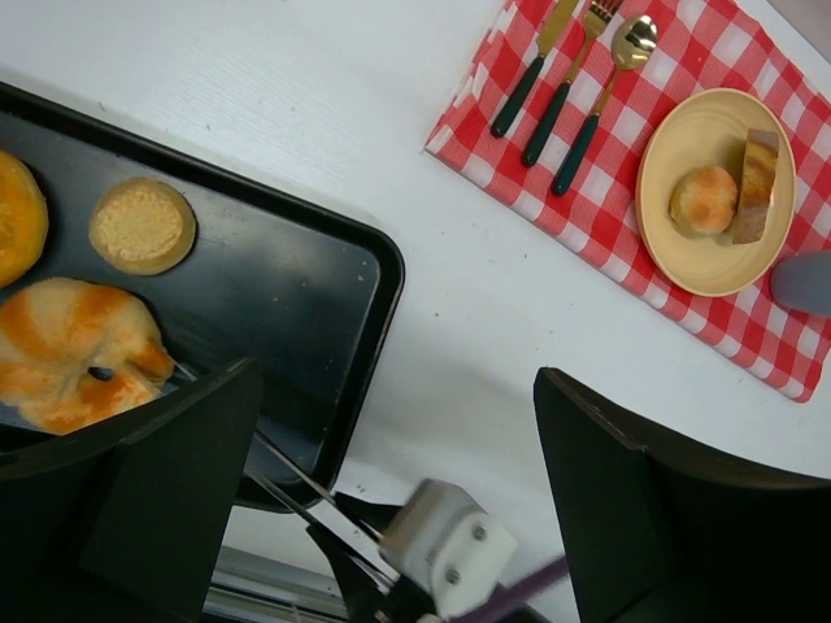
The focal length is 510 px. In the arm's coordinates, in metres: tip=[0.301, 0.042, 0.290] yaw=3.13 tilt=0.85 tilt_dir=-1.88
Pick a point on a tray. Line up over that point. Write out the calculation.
Tray: at (287, 284)
Where the gripper would land: (300, 310)
Offset right in the picture ≈ -0.009 m
Offset up in the picture ≈ 0.020 m
Picture right, in the arm's axes = (cos(yaw), sin(yaw)) = (cos(3.13), sin(3.13)) = (-1.000, 0.012)
Picture up, in the arm's axes = (-sin(yaw), cos(yaw)) = (-0.012, -1.000)
Move = offset right × picture right + offset up × picture up = -0.009 × (-1.000, 0.012) + 0.020 × (-0.012, -1.000) = (0.009, -0.020) m
Goal = tip + move = (0.301, 0.042) + (0.009, -0.020) = (0.310, 0.022) m
Distance to move = √(0.009² + (-0.020)²) = 0.022 m
Lined up before moving (within 0.02 m)? 0.022 ≥ 0.02, so no
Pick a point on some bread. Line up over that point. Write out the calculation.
Bread: at (703, 204)
Where the gripper would land: (300, 310)
Offset right in the picture ≈ 0.365 m
Offset up in the picture ≈ 0.097 m
Picture right, in the arm's axes = (cos(yaw), sin(yaw)) = (cos(3.13), sin(3.13)) = (-1.000, 0.012)
Picture up, in the arm's axes = (-sin(yaw), cos(yaw)) = (-0.012, -1.000)
Move = offset right × picture right + offset up × picture up = 0.365 × (-1.000, 0.012) + 0.097 × (-0.012, -1.000) = (-0.366, -0.093) m
Goal = tip + move = (0.301, 0.042) + (-0.366, -0.093) = (-0.065, -0.051) m
Distance to move = √((-0.366)² + (-0.093)²) = 0.378 m
Lined up before moving (within 0.02 m)? 0.378 ≥ 0.02, so no
